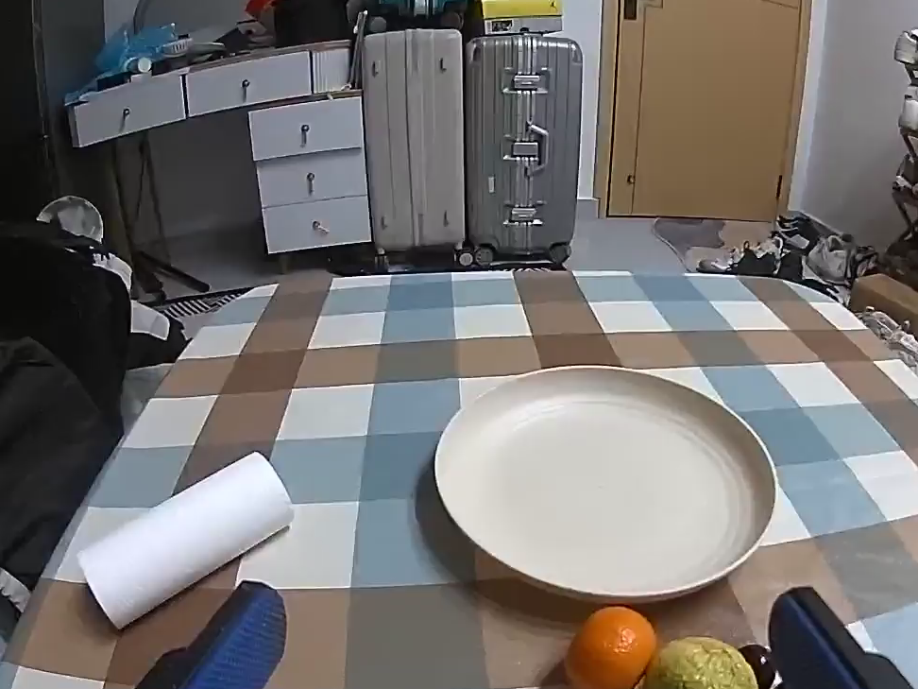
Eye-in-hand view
Input: Which is more compact in actual size, the round cream-white plate at x=612, y=485 or the white paper-towel roll?
Output: white paper-towel roll
Input: which way does the round cream-white plate at x=612, y=485 need to move to get to the white paper-towel roll? left or right?
Output: left
